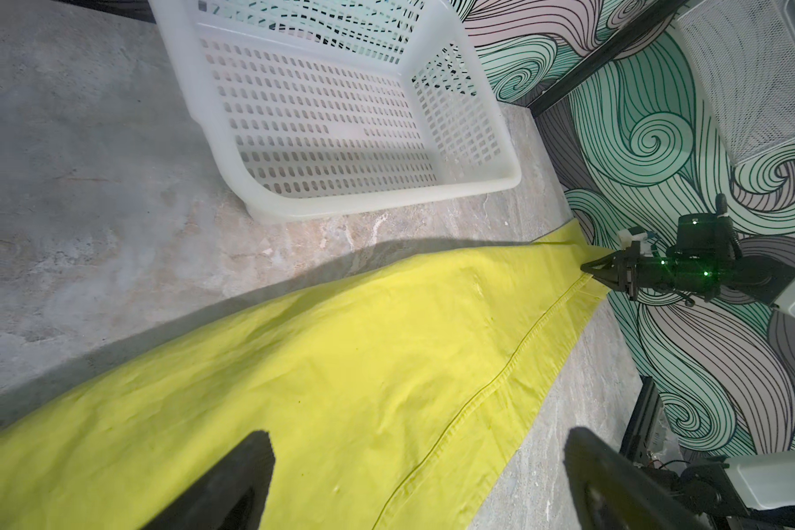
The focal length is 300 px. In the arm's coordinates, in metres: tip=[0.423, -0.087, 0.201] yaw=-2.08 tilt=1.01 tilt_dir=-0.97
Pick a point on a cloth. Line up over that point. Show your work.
Cloth: at (367, 367)
Spot straight below the gripper: (282, 415)
Gap right in the picture ≈ 0.071 m
Gap up in the picture ≈ 0.039 m
Picture right, in the arm's axes = (cos(yaw), sin(yaw)) = (cos(-2.08), sin(-2.08)) = (-0.487, -0.873)
Picture up, in the arm's axes = (-sin(yaw), cos(yaw)) = (0.873, -0.487)
Move = gap right × picture right + gap up × picture up = 0.071 × (-0.487, -0.873) + 0.039 × (0.873, -0.487) = (-0.001, -0.081) m
Goal = tip + move = (0.423, -0.087) + (-0.001, -0.081) = (0.422, -0.168) m
Distance to move = √((-0.001)² + (-0.081)²) = 0.081 m
Lined up already (within 0.02 m)? 0.081 ≥ 0.02, so no
